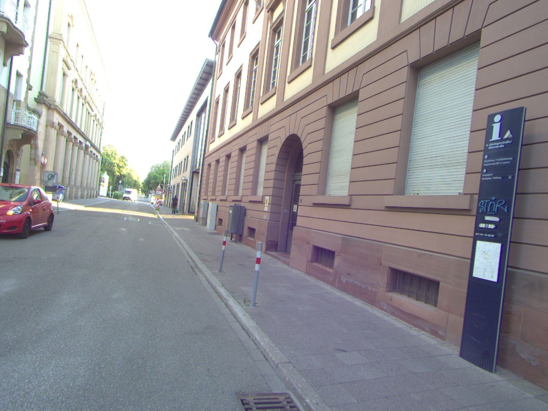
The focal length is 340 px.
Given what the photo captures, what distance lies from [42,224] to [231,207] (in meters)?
6.59

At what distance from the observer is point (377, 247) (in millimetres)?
6066

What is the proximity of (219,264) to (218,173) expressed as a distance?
42.8ft

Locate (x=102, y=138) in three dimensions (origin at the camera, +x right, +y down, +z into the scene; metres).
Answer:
(-28.71, -10.83, 55.45)

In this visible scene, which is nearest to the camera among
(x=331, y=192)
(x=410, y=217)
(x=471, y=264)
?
(x=471, y=264)

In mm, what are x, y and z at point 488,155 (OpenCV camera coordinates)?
(2516, -563, 4139)

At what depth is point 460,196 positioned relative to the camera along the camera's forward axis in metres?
5.00

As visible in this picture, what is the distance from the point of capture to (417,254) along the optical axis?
5.24m

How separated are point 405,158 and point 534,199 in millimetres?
2274

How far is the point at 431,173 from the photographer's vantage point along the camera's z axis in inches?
218

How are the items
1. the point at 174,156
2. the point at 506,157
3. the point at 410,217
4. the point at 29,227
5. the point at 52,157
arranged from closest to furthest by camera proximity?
1. the point at 506,157
2. the point at 410,217
3. the point at 29,227
4. the point at 52,157
5. the point at 174,156

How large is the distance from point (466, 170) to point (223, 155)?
1523cm

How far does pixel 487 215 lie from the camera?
4.10 metres

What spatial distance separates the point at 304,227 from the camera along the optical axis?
8.88 metres

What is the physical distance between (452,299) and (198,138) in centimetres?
2875

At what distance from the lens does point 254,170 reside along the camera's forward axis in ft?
44.3

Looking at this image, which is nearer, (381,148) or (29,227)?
(381,148)

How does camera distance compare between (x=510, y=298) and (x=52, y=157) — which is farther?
(x=52, y=157)

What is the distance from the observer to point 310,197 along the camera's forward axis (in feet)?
28.8

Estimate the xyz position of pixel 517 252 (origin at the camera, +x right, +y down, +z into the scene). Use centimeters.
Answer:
(276, 52, 399)

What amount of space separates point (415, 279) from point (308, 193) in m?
3.87

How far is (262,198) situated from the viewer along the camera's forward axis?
12.0 metres
